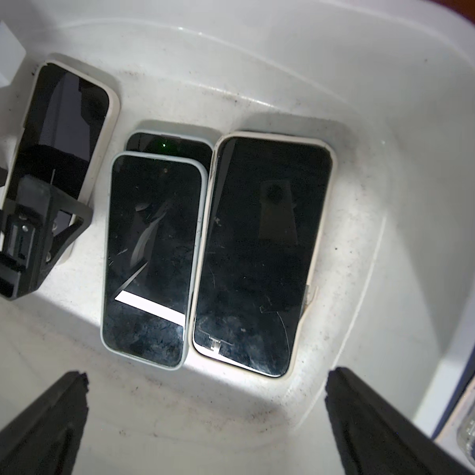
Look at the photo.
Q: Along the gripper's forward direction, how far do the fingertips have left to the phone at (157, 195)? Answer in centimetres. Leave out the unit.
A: 12.7
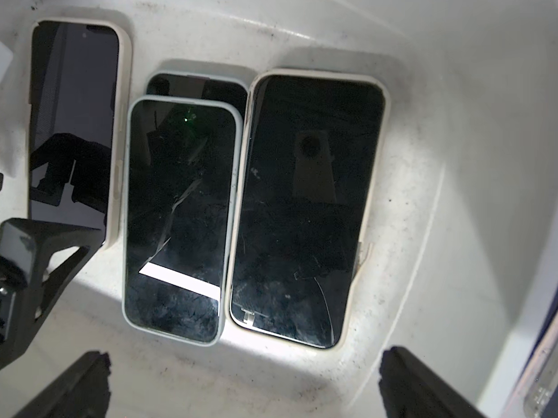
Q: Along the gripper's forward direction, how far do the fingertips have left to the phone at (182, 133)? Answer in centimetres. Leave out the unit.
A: 12.6
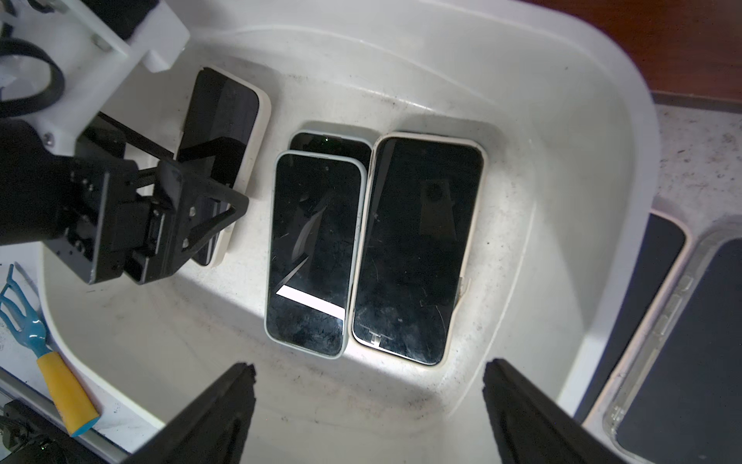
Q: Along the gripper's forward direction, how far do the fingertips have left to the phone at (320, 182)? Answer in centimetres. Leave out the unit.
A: 13.3
